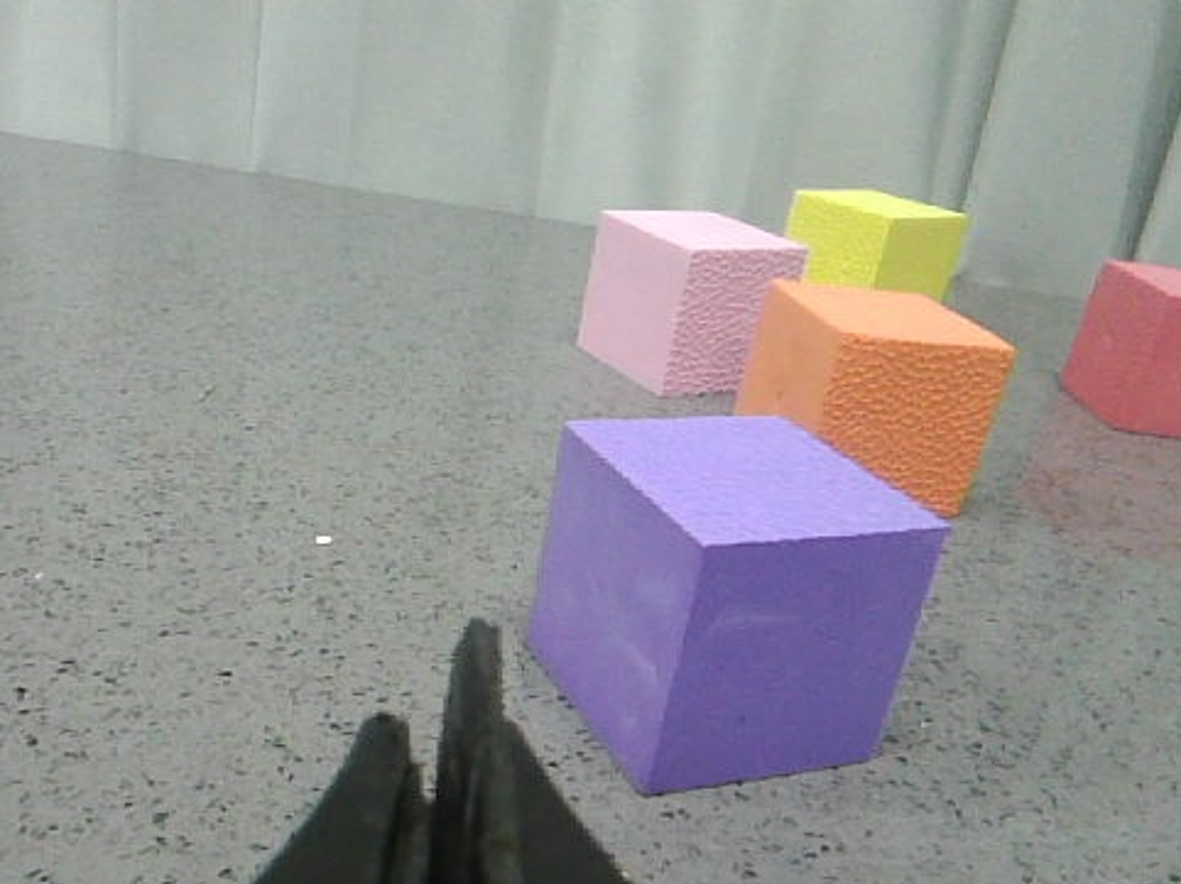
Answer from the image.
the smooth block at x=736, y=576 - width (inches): 3
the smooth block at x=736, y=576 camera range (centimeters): 23
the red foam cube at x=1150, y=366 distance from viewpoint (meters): 0.50
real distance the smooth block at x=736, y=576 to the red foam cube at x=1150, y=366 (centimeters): 37
